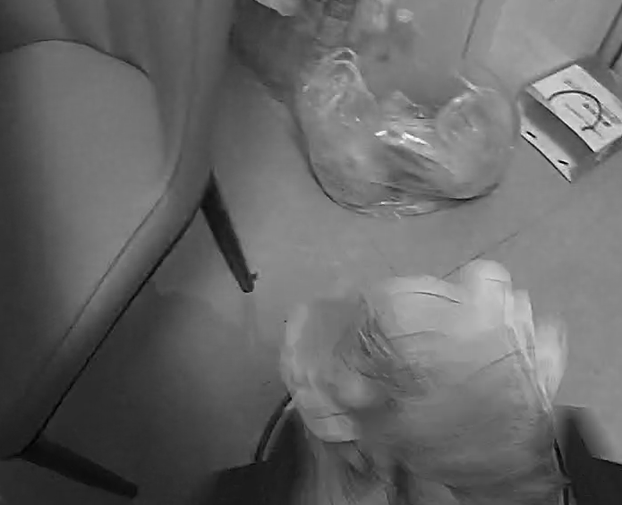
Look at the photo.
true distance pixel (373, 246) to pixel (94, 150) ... 56.7 cm
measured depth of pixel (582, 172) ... 103.2 cm
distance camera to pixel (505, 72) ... 96.4 cm
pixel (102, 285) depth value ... 43.6 cm
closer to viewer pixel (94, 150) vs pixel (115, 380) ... pixel (94, 150)
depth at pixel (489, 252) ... 95.8 cm
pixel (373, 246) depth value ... 96.0 cm
